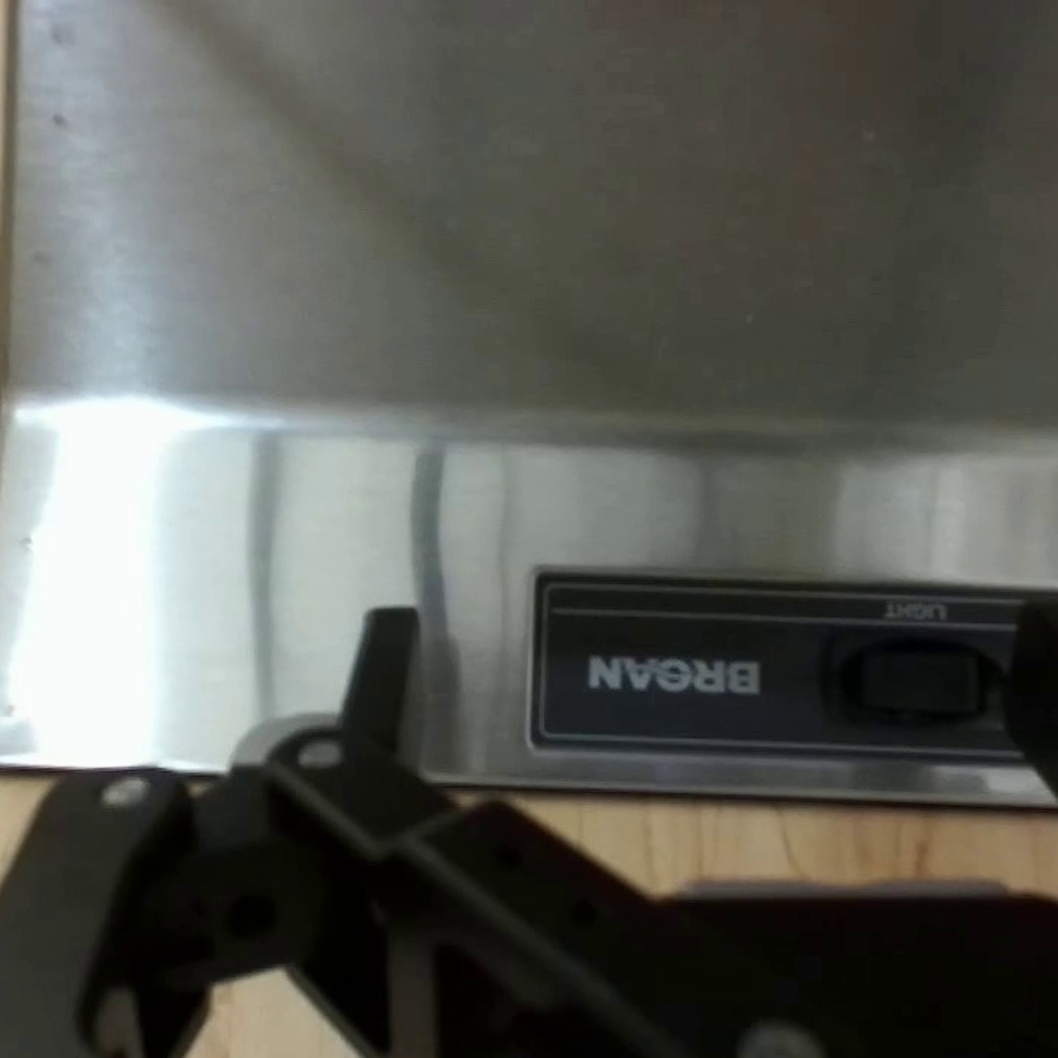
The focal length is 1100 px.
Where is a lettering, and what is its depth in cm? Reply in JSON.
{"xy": [613, 674], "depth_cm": 18.8}
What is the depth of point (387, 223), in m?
0.155
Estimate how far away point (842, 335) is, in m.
0.172
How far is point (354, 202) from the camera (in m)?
0.152
